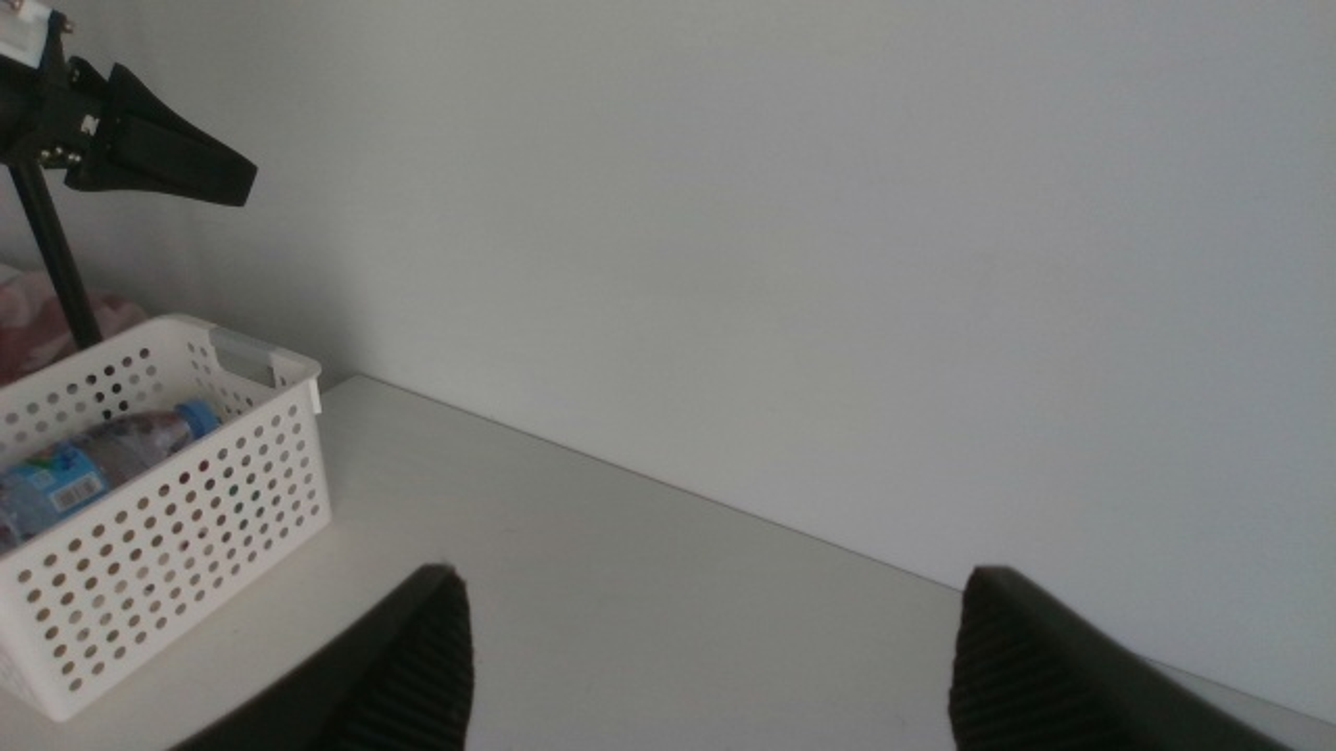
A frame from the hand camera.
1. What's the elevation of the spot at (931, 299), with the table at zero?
Its height is 0.236 m.
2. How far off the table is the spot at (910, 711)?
Its height is 0.000 m.
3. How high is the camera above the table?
It's 0.509 m up.
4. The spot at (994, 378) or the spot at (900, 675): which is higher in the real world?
It's the spot at (994, 378).
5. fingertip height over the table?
I'd estimate 0.420 m.
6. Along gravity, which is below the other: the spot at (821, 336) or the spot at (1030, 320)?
It's the spot at (821, 336).
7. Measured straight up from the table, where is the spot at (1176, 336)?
It's 0.247 m up.
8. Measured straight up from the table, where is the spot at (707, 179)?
Its height is 0.287 m.
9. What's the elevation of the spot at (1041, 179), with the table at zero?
Its height is 0.324 m.
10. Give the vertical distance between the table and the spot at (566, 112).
Its height is 0.317 m.
